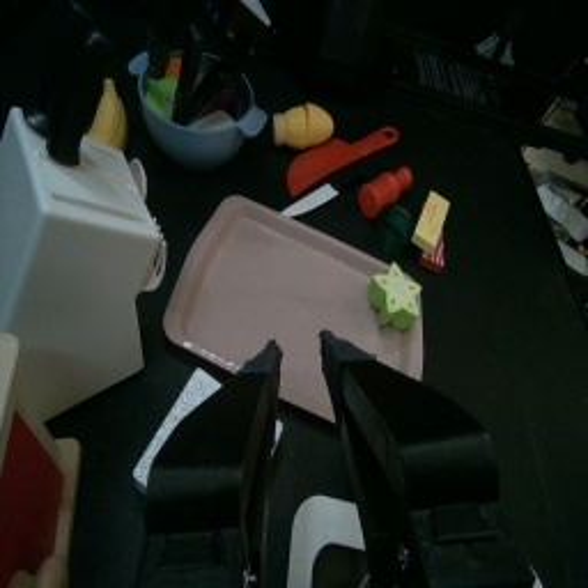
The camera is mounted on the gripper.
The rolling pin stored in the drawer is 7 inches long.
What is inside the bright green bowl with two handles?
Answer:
The bowl with two handles is blue-grey, not bright green, and it holds several utensil-like items.
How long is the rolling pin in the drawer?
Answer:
7 inches
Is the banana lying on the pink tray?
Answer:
No, the banana is off the tray, at the upper left behind the white block.
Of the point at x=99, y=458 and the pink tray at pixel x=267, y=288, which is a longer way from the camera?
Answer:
pink tray at pixel x=267, y=288
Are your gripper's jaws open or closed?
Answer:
Slightly open
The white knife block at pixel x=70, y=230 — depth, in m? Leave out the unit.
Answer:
0.196
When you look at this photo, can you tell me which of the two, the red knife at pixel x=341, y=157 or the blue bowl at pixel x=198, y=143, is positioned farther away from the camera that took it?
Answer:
red knife
